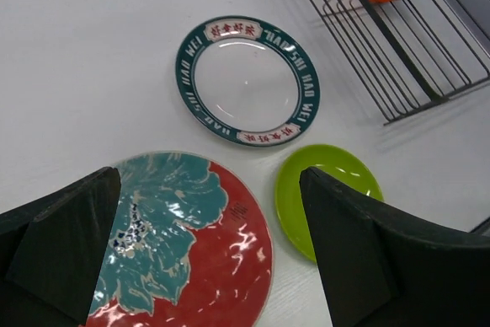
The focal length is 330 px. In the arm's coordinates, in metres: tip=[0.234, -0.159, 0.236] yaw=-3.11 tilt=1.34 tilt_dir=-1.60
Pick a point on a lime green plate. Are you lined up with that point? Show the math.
Lime green plate: at (330, 158)
Going straight down, the gripper lands at: (167, 241)
Offset right in the image ≈ 0.205 m
Offset up in the image ≈ 0.108 m
Image right, in the arm's axes = (cos(yaw), sin(yaw)) = (cos(-3.11), sin(-3.11)) = (-1.000, -0.032)
Image up, in the arm's axes = (-sin(yaw), cos(yaw)) = (0.032, -1.000)
Move = offset right × image right + offset up × image up = 0.205 × (-1.000, -0.032) + 0.108 × (0.032, -1.000) = (-0.202, -0.115) m
New position = tip + move = (0.234, -0.159) + (-0.202, -0.115) = (0.032, -0.274) m
Length of the move = √((-0.202)² + (-0.115)²) = 0.232 m
Lined up (within 0.02 m)? 0.232 ≥ 0.02, so no
